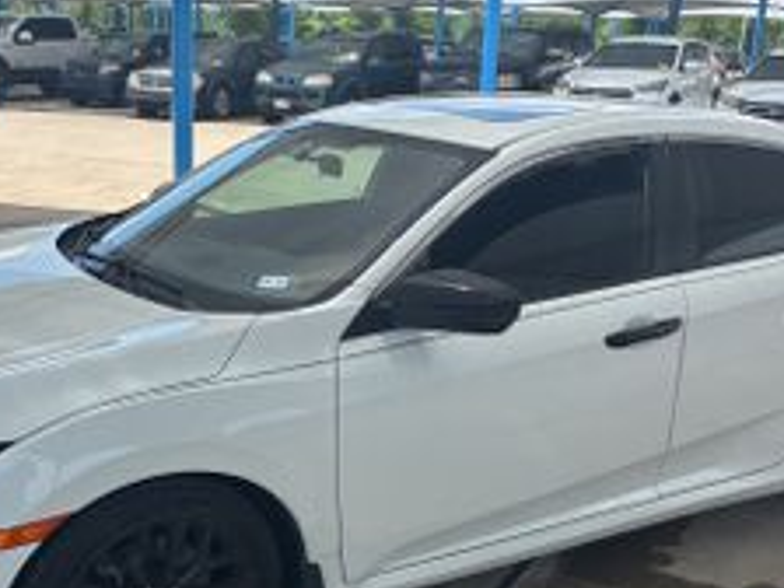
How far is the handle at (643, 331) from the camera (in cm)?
292.8
